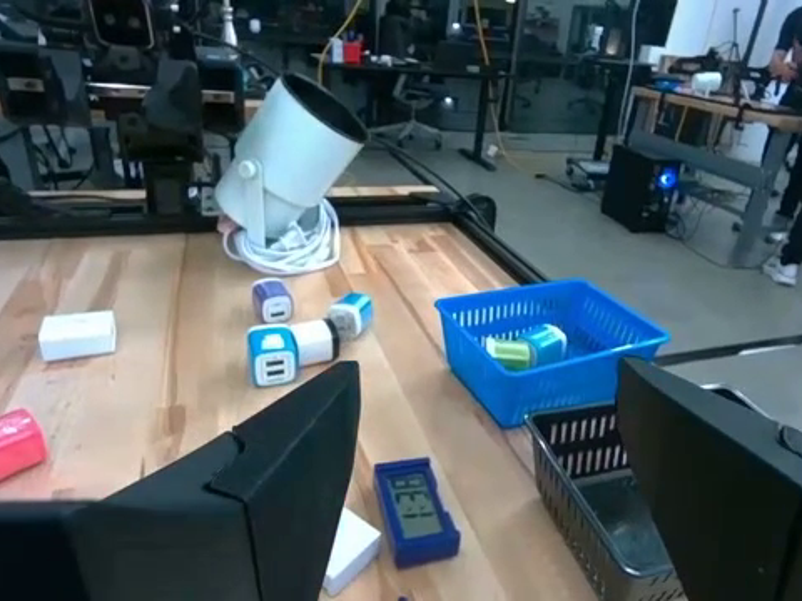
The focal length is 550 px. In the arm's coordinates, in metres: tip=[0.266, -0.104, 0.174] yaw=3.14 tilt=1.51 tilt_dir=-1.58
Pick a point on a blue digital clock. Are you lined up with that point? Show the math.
Blue digital clock: at (420, 525)
Spot straight below the gripper: below the picture
Offset right in the picture ≈ -0.015 m
Offset up in the picture ≈ 0.129 m
Picture right, in the arm's axes = (cos(yaw), sin(yaw)) = (cos(3.14), sin(3.14)) = (-1.000, 0.002)
Picture up, in the arm's axes = (-sin(yaw), cos(yaw)) = (-0.002, -1.000)
Move = offset right × picture right + offset up × picture up = -0.015 × (-1.000, 0.002) + 0.129 × (-0.002, -1.000) = (0.015, -0.129) m
Goal = tip + move = (0.266, -0.104) + (0.015, -0.129) = (0.281, -0.233) m
Length of the move = √(0.015² + (-0.129)²) = 0.130 m
Lined up (within 0.02 m)? 0.130 ≥ 0.02, so no
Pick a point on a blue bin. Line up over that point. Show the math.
Blue bin: at (609, 333)
Spot straight below the gripper: below the picture
Offset right in the picture ≈ 0.134 m
Offset up in the picture ≈ 0.319 m
Picture right, in the arm's axes = (cos(yaw), sin(yaw)) = (cos(3.14), sin(3.14)) = (-1.000, 0.002)
Picture up, in the arm's axes = (-sin(yaw), cos(yaw)) = (-0.002, -1.000)
Move = offset right × picture right + offset up × picture up = 0.134 × (-1.000, 0.002) + 0.319 × (-0.002, -1.000) = (-0.135, -0.319) m
Goal = tip + move = (0.266, -0.104) + (-0.135, -0.319) = (0.131, -0.423) m
Length of the move = √((-0.135)² + (-0.319)²) = 0.346 m
Lined up to begin with (within 0.02 m)? 0.346 ≥ 0.02, so no
